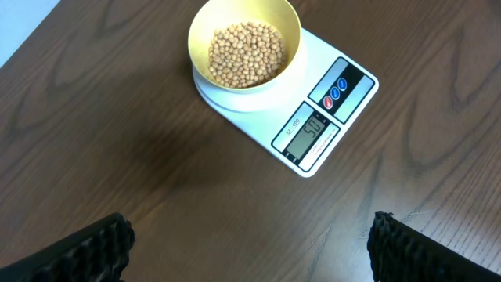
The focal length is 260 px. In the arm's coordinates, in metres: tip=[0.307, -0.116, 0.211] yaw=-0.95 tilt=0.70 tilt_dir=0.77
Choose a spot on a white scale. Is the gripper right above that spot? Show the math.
White scale: at (296, 117)
Going straight down, the gripper lands at: (273, 212)
Gap right in the picture ≈ 0.029 m
Gap up in the picture ≈ 0.109 m
Picture right, in the arm's axes = (cos(yaw), sin(yaw)) = (cos(-0.95), sin(-0.95)) = (0.582, -0.813)
Picture up, in the arm's axes = (-sin(yaw), cos(yaw)) = (0.813, 0.582)
Move = gap right × picture right + gap up × picture up = 0.029 × (0.582, -0.813) + 0.109 × (0.813, 0.582) = (0.105, 0.040) m
Target = tip + move = (0.307, -0.116) + (0.105, 0.040) = (0.412, -0.076) m
Length of the move = √(0.105² + 0.040²) = 0.112 m
Lined up (within 0.02 m)? 0.112 ≥ 0.02, so no
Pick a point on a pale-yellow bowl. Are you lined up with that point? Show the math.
Pale-yellow bowl: at (221, 12)
Going straight down, the gripper lands at: (273, 212)
Gap right in the picture ≈ -0.053 m
Gap up in the picture ≈ 0.221 m
Picture right, in the arm's axes = (cos(yaw), sin(yaw)) = (cos(-0.95), sin(-0.95)) = (0.582, -0.813)
Picture up, in the arm's axes = (-sin(yaw), cos(yaw)) = (0.813, 0.582)
Move = gap right × picture right + gap up × picture up = -0.053 × (0.582, -0.813) + 0.221 × (0.813, 0.582) = (0.149, 0.172) m
Target = tip + move = (0.307, -0.116) + (0.149, 0.172) = (0.456, 0.056) m
Length of the move = √(0.149² + 0.172²) = 0.228 m
Lined up (within 0.02 m)? 0.228 ≥ 0.02, so no
